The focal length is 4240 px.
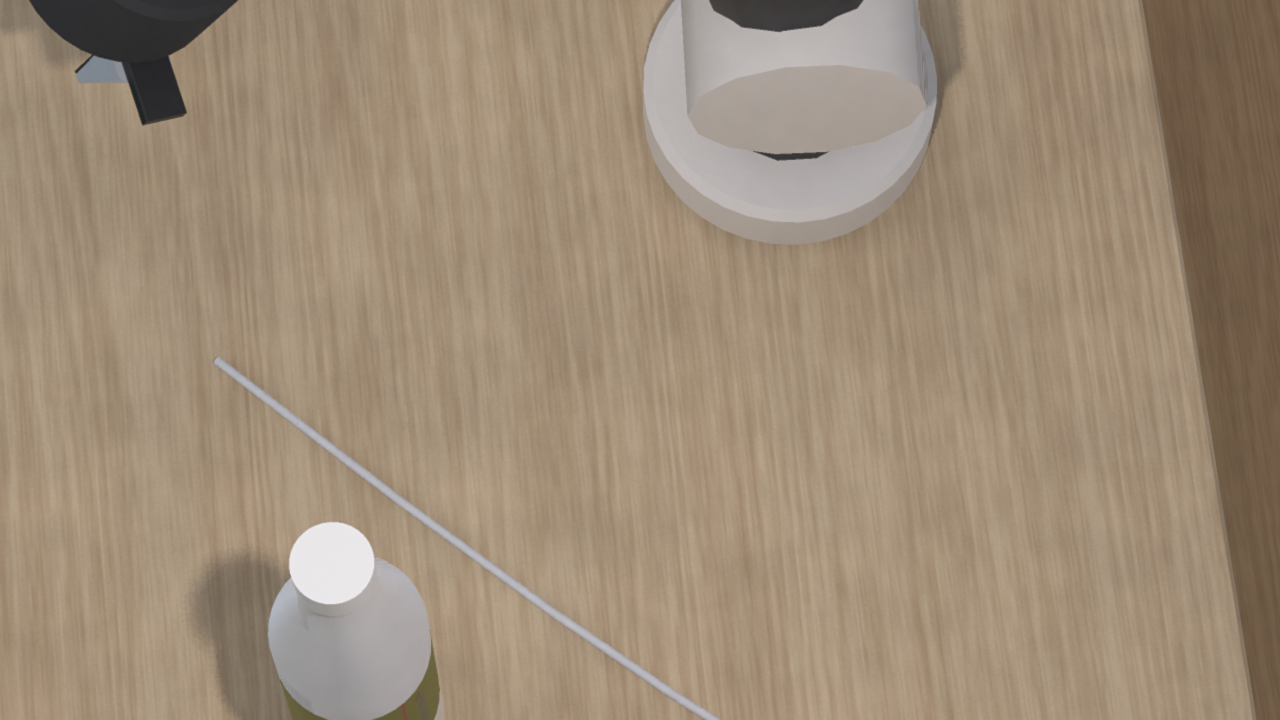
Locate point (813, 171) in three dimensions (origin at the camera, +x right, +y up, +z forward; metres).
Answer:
(0.072, 0.078, 1.754)

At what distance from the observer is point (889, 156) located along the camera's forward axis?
5.762 feet

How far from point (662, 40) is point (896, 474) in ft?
0.677

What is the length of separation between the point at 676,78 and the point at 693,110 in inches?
4.44

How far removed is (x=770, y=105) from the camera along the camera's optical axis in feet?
5.430

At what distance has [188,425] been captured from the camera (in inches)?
69.12

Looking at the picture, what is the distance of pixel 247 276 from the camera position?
177.6 cm

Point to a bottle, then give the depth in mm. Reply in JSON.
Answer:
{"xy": [351, 634], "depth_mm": 1534}

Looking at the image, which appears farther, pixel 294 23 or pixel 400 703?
pixel 294 23

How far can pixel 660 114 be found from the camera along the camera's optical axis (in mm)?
1762

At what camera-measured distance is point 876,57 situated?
1.628 metres

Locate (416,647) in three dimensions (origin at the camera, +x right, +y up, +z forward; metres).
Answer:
(-0.083, -0.107, 1.576)

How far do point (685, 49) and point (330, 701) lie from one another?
0.974 ft

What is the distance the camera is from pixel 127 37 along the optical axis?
157.0 cm

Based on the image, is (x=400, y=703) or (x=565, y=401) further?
(x=565, y=401)

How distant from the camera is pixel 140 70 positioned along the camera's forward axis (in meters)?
1.601

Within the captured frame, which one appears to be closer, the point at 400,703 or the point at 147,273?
the point at 400,703

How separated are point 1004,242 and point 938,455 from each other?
98mm
